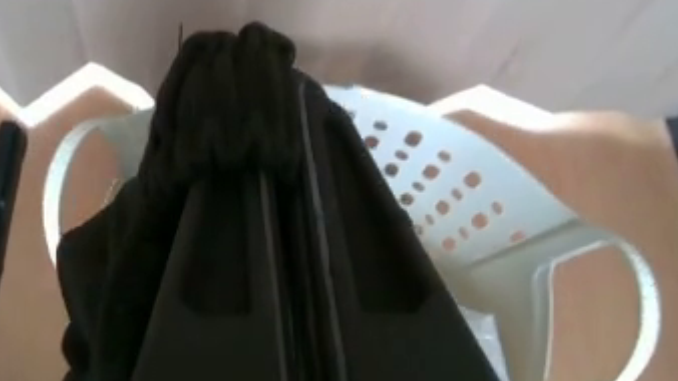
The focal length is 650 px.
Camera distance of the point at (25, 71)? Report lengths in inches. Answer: 32.3 in
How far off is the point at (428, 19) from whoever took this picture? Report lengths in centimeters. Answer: 81.2 cm
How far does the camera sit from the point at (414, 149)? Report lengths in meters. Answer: 0.698 m
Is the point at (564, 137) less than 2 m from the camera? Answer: yes
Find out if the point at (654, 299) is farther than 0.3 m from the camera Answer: yes
